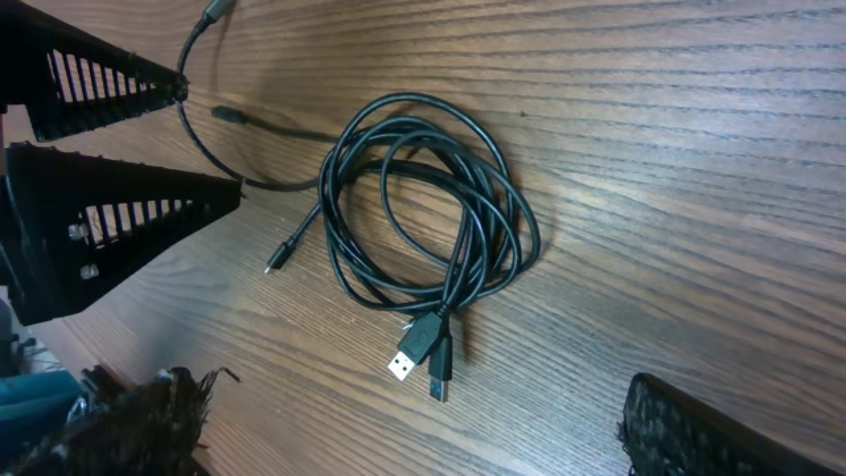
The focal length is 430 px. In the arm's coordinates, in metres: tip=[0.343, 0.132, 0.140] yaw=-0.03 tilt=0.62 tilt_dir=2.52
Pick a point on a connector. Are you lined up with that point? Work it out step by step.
Connector: at (286, 249)
Going straight down, the gripper lands at: (568, 279)
Offset right in the picture ≈ -0.204 m
Offset up in the picture ≈ 0.002 m
Picture right, in the arm's axes = (cos(yaw), sin(yaw)) = (cos(-0.03), sin(-0.03)) = (1.000, -0.030)
Picture up, in the arm's axes = (-sin(yaw), cos(yaw)) = (0.030, 1.000)
Move = offset right × picture right + offset up × picture up = -0.204 × (1.000, -0.030) + 0.002 × (0.030, 1.000) = (-0.204, 0.008) m
Goal = tip + move = (0.343, 0.132) + (-0.204, 0.008) = (0.139, 0.140) m
Distance to move = √((-0.204)² + 0.008²) = 0.204 m
Lined up (within 0.02 m)? 0.204 ≥ 0.02, so no
